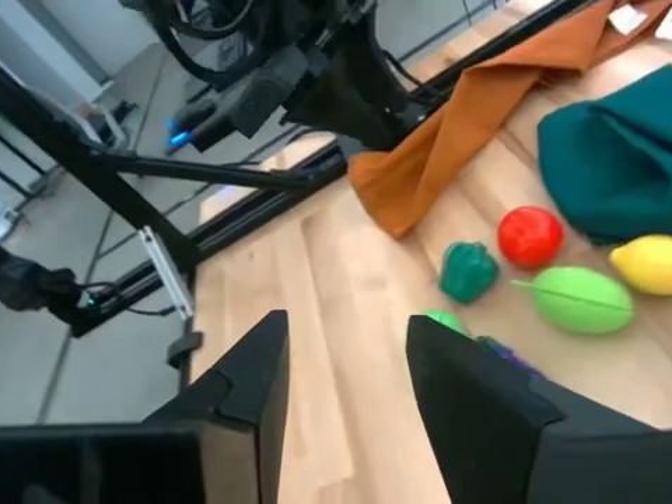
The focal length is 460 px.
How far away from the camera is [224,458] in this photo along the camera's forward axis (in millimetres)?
42

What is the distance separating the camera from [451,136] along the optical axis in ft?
1.78

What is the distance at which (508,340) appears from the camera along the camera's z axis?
0.40m

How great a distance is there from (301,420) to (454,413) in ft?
1.29

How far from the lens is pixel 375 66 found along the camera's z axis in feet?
1.19

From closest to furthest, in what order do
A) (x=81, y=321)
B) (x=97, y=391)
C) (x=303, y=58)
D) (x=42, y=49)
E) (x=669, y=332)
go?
(x=303, y=58) < (x=669, y=332) < (x=81, y=321) < (x=97, y=391) < (x=42, y=49)

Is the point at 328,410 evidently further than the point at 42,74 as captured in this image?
No

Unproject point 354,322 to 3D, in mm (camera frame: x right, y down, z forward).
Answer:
(19, 77, 494)

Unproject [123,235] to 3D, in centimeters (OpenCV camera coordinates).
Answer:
(-153.0, -11.6, 315.2)

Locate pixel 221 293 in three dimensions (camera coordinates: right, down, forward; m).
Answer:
(-0.168, 0.061, 0.654)

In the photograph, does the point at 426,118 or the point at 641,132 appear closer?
the point at 641,132

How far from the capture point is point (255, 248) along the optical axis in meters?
0.68

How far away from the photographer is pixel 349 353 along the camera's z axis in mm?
472

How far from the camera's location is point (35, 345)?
280.9cm

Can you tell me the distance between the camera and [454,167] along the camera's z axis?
546 mm

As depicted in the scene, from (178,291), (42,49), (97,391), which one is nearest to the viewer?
(178,291)

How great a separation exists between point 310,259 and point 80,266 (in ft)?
10.52

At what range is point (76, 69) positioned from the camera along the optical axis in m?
4.79

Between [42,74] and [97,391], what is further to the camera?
[42,74]

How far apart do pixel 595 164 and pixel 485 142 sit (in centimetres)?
14.9

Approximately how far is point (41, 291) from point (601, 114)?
0.80 metres

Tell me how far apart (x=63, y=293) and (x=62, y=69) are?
16.935ft

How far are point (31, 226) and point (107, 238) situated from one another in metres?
2.02
